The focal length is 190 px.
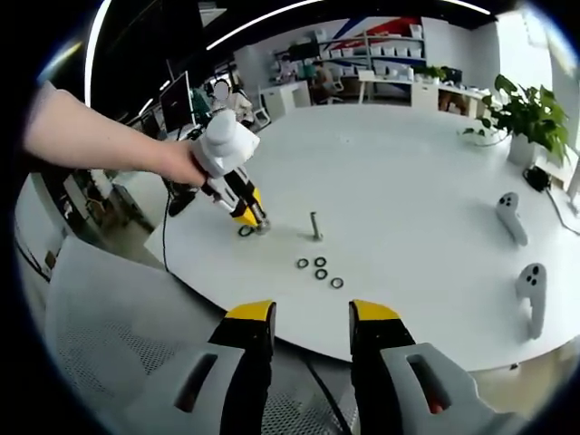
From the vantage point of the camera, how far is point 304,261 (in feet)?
1.001

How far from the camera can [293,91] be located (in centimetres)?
327.1

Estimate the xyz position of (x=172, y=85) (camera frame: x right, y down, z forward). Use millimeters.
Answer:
(-579, -581, 536)

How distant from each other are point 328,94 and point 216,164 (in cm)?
461.4

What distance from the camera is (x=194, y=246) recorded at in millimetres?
387

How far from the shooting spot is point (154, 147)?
18.5cm

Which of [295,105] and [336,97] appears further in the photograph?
[336,97]

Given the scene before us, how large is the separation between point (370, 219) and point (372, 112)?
74.6cm

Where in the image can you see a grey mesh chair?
[99,334]

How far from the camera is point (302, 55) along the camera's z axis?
2.949m

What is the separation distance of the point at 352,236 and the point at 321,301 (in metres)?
0.125

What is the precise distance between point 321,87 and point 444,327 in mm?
4654

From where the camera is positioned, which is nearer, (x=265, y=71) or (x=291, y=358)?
(x=291, y=358)

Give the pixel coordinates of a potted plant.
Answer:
(521, 112)

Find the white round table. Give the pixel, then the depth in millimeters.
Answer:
[408,181], 392 millimeters

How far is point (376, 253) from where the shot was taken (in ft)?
0.937

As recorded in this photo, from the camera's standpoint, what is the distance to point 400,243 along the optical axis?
0.286 m

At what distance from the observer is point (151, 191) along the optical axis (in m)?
1.519

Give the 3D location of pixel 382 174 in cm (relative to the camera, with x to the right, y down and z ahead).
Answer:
(18.8, -10.5, 42.7)

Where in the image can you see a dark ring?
(246, 232)

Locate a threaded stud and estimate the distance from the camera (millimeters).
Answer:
[315,226], 307 millimeters
